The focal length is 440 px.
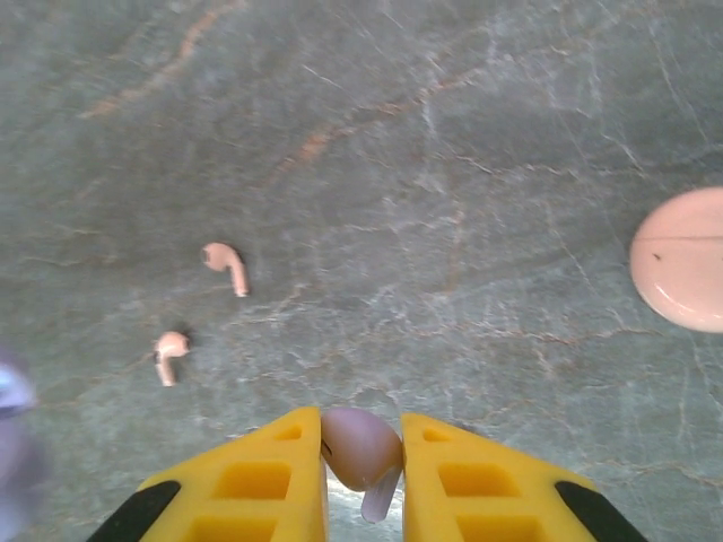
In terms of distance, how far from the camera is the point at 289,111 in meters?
0.234

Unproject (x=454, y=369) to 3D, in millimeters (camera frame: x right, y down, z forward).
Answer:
(39, 45, 195)

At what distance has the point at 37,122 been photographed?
12.54 inches

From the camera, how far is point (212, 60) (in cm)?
25.6

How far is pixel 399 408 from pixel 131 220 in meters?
0.202

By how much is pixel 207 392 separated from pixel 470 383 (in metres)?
0.148

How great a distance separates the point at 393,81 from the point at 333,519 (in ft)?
0.707

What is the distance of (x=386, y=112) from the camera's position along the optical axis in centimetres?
21.3

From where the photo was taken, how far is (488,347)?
0.190 meters

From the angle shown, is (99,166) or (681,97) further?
(99,166)

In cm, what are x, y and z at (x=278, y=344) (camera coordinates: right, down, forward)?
(-4.6, 4.1, 23.2)

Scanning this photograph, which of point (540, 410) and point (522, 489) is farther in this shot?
point (540, 410)

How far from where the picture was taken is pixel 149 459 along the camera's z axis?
10.39 inches

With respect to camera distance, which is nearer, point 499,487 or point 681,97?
point 499,487

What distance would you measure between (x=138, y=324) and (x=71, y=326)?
2.49 inches

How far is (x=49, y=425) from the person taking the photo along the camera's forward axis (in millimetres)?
301

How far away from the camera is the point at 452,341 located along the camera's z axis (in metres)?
0.196
